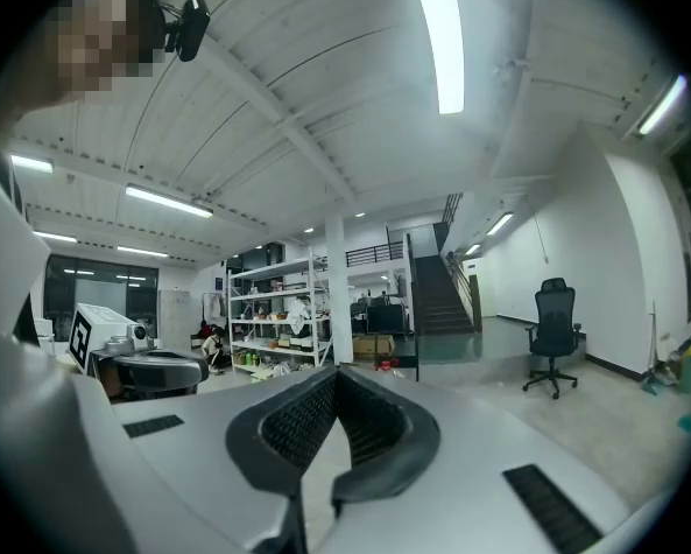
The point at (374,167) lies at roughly 207.0 cm from the camera.
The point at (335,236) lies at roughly 273.3 cm from the camera.
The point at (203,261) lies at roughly 464.7 cm from the camera.
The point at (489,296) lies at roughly 488.9 cm from the camera.
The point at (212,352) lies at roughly 291.5 cm from the camera.
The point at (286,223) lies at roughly 319.9 cm from the camera.
